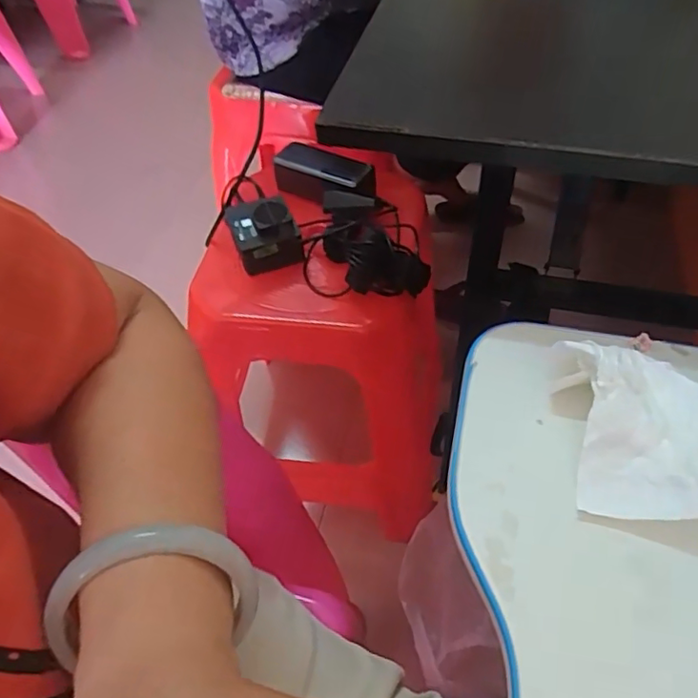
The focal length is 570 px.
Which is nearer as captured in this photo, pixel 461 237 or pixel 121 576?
pixel 121 576

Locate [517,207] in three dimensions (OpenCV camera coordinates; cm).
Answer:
(45.8, -38.0, 148.8)

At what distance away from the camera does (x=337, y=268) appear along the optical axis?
0.694 m

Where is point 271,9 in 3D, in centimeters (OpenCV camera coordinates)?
(-10.1, -47.0, 81.0)

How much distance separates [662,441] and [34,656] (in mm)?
301

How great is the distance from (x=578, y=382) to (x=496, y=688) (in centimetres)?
51.0

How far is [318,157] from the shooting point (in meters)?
0.763

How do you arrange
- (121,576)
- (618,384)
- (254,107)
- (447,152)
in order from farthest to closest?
(254,107)
(447,152)
(618,384)
(121,576)

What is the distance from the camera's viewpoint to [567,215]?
1.412 metres

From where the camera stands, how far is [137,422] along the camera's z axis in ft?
0.908

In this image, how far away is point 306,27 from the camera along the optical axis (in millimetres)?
825

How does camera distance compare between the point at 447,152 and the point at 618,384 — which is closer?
the point at 618,384

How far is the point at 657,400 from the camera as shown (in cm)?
31.5

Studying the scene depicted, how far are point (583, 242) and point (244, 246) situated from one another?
1058 mm

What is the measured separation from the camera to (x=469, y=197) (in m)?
1.446

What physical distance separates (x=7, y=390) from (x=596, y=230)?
4.613ft

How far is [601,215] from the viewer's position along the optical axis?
1349 millimetres

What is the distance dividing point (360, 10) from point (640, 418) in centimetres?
84.2

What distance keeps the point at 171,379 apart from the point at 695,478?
278 millimetres

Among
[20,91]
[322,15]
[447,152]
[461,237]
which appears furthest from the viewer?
[20,91]

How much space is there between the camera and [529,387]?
346mm

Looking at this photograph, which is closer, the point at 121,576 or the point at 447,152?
the point at 121,576

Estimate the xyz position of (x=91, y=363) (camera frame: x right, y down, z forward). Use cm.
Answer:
(-11.6, 0.7, 27.9)
